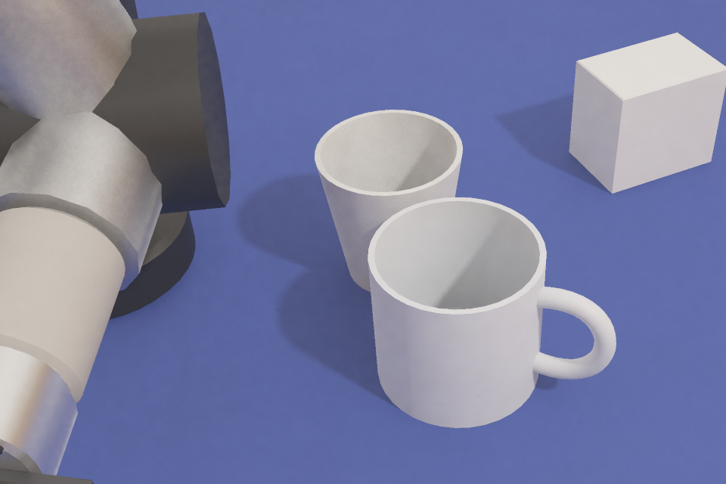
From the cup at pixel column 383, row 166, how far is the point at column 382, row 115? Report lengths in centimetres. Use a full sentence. The 3D distance between the cup at pixel column 383, row 166 and the point at column 382, row 115 comes to 3.2 centimeters.
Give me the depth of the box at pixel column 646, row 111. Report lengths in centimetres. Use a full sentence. The box at pixel column 646, row 111 sits 57.7 centimeters from the camera.
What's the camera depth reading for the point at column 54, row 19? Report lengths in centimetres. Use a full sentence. The estimated depth of the point at column 54, row 19 from the camera is 35.8 centimeters.
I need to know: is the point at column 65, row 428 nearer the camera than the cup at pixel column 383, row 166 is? Yes
